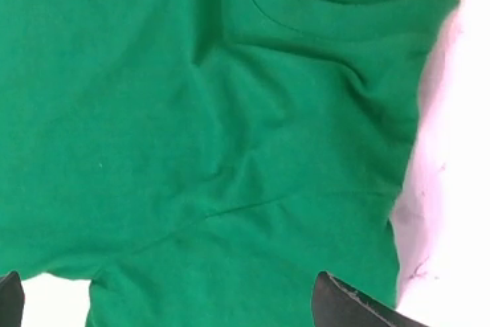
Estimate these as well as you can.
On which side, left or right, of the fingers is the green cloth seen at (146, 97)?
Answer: left
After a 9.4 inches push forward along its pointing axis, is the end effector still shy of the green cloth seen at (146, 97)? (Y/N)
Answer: N
